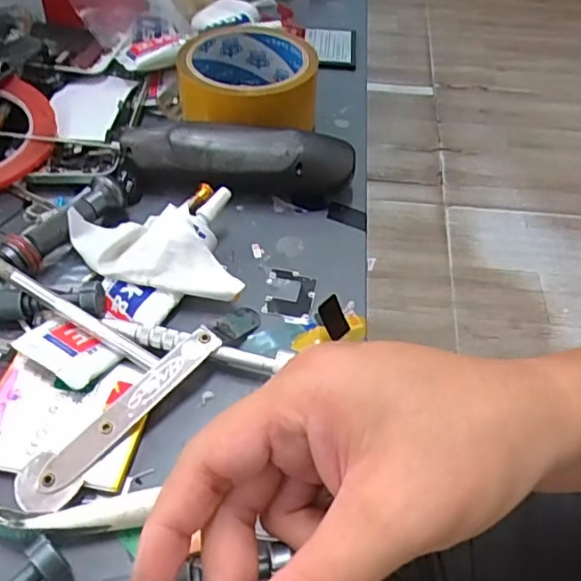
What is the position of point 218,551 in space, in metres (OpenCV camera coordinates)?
(-0.025, 0.091, 0.205)

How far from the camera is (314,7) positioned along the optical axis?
1.936ft

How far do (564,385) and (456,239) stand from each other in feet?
4.130

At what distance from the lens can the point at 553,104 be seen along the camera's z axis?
73.39 inches

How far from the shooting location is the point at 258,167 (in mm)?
360

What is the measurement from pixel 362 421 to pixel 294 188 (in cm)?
20.9

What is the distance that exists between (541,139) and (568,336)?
0.759 meters

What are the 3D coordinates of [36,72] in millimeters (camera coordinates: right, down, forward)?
(-187, -160, 432)

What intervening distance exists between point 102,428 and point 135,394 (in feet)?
0.066

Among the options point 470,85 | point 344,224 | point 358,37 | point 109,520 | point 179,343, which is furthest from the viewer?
point 470,85

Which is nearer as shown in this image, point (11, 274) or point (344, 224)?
point (11, 274)

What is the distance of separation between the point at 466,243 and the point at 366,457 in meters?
1.312

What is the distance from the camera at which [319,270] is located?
1.109 feet

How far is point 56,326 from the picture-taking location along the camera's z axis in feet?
0.953

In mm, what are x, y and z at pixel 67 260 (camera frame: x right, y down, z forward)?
(-125, -17, 328)

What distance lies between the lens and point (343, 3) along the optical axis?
0.605 metres

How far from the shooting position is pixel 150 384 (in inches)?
10.63

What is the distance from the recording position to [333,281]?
33.1 cm

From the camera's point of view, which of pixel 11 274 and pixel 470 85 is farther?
pixel 470 85

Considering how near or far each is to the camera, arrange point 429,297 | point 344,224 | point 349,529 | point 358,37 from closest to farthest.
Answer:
point 349,529 < point 344,224 < point 358,37 < point 429,297

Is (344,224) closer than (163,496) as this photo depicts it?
No

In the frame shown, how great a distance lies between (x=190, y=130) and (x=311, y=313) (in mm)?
141

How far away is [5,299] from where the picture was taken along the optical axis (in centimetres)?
29.7
